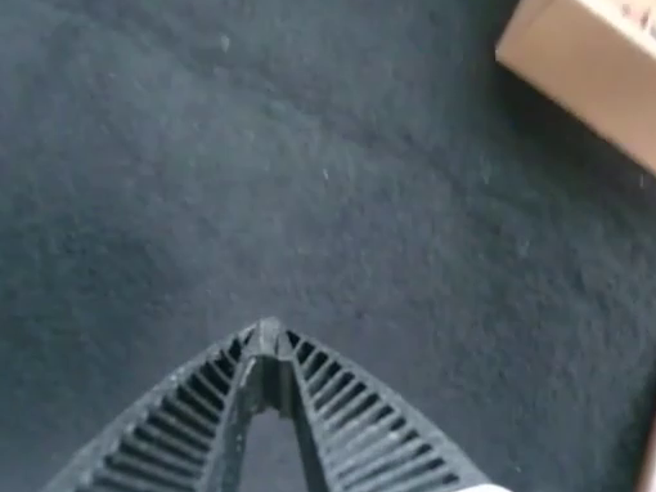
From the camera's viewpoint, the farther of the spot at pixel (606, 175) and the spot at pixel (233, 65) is the spot at pixel (606, 175).
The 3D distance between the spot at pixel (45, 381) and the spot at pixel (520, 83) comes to 18.2 cm.
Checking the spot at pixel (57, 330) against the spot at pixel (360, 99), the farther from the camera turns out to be the spot at pixel (360, 99).
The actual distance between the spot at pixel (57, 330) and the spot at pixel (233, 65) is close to 9.4 cm.
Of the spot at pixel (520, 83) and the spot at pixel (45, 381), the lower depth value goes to the spot at pixel (45, 381).
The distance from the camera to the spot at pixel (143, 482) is 8.4 cm.
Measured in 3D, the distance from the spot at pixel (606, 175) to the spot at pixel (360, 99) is 9.5 cm.
